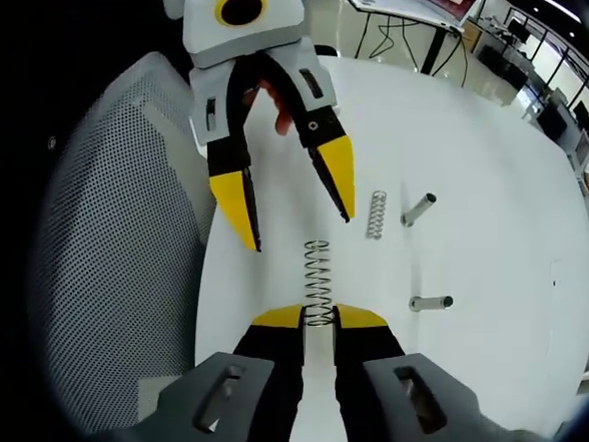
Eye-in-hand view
What's the range from the camera to the loose spring at 377,213 in centimeters?
22.0 centimeters
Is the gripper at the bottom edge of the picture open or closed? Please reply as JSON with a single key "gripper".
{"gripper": "closed"}
Check which of pixel 185,97 and pixel 408,79 is farther from the camera.
Pixel 408,79
From where this photo was taken, how far away is the held spring at 320,277 in centimeters?
20.0 centimeters
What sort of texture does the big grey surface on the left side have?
a dotted, mesh-like texture
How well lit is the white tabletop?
brightly and fairly evenly lit
What's the distance between the held spring at 320,277 and the loose spring at 377,213 in centimeters?
9.3 centimeters
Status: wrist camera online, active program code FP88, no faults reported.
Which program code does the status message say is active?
The active program code is FP88.
